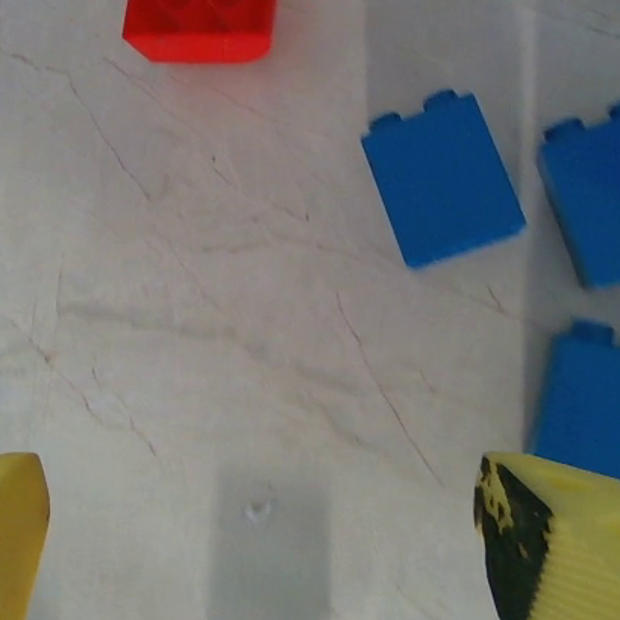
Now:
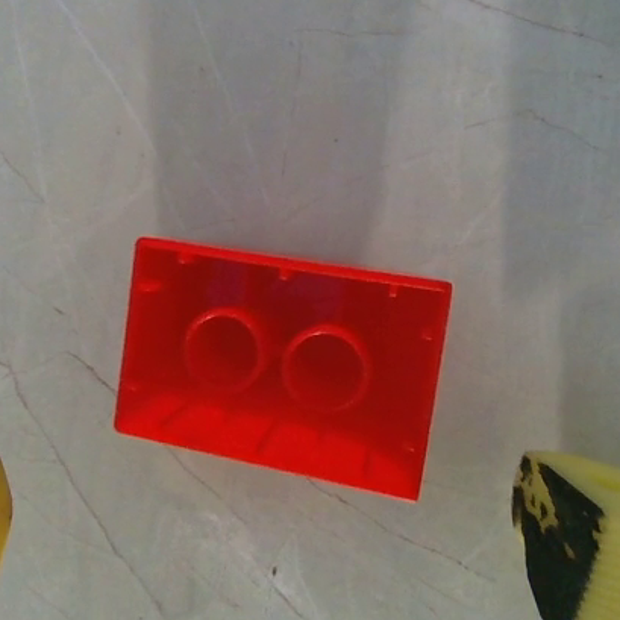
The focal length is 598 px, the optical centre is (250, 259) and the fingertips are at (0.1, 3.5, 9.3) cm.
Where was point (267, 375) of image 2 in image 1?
[200, 0]
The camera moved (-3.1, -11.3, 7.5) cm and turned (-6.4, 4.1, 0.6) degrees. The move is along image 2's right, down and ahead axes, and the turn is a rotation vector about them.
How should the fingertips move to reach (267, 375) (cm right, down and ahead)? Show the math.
In image 1: (200, 0)
Lens distortion: small
Corrected for the turn = (200, 0) rotated by (6.4, -4.1, -0.6) degrees = (149, -86)
Parallax in y = -86 - 375 = -461 px
Pixels from centre = -86 - 259 = -345 px
Depth = (focal length * move down - pixels from centre * move ahead) / parallax = (598 * (-11.3) - (-345) * 7.5) / (-461) = (-6757.4 - (-2587.5)) / (-461) = -4169.9 / (-461) = 9.0 cm
Right of the camera = (x - centre x) * depth / focal length = (267 - 250) * 9.0 / 598 = 0.3 cm
Down from the camera = (y - centre y) * depth / focal length = (375 - 259) * 9.0 / 598 = 1.7 cm
Offset = (right, down, depth) - fingertips = (0.3, 1.7, 9.0) - (0.1, 3.5, 9.3) = (0.2, -1.8, -0.3) cm
Between the fingers? maybe
